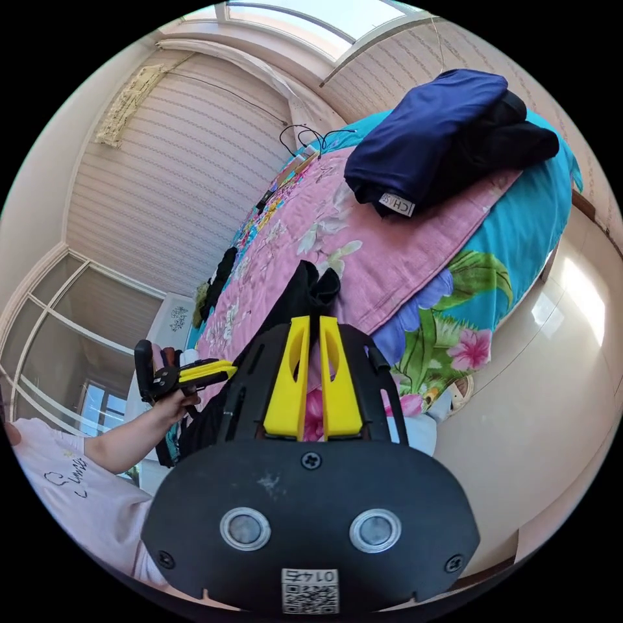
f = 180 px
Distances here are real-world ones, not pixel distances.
Q1. Work out how far point (374,415) is from point (211,398). No need to be exact.
A1. approx. 23 inches

Q2. What's the camera's distance to point (167,211)? No need to be exact.
A2. approx. 48 inches

Q3. Check which of point (239,182) and point (374,415) is farther from the camera.
A3. point (239,182)

Q4. I'm wondering how far point (219,213) is from point (439,329). No need to be exact.
A4. approx. 75 inches

Q5. How far is point (167,211) located from point (212,180)? No need to be exact.
A5. approx. 21 inches

